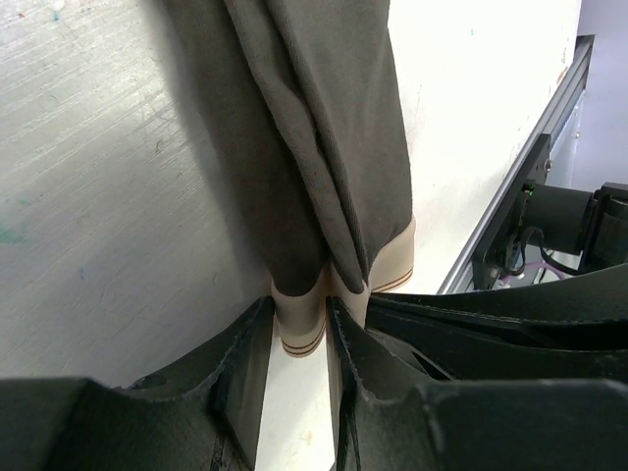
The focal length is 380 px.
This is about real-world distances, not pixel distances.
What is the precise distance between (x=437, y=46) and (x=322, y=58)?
0.118 meters

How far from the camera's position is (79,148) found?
89 millimetres

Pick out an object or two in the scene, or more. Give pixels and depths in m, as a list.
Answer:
- underwear [314,147]: 0.117 m
- tan waistband [299,316]: 0.147 m

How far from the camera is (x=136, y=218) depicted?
4.08 inches

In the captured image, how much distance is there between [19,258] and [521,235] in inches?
15.47

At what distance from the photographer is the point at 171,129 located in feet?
0.343

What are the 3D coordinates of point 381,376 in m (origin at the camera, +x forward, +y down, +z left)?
(0.075, 0.027, -0.012)

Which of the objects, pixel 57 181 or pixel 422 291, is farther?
pixel 422 291

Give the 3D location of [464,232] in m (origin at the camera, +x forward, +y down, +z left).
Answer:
(0.320, -0.006, -0.121)

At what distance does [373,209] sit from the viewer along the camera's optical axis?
0.146 metres

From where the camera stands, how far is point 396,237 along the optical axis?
16.1 cm

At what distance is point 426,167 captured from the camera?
0.232 m

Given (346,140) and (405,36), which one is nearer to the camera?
(346,140)

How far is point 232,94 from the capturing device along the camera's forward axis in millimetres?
108

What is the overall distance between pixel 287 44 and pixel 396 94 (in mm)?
64

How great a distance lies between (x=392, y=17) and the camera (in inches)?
6.64

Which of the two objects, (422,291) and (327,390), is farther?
(422,291)
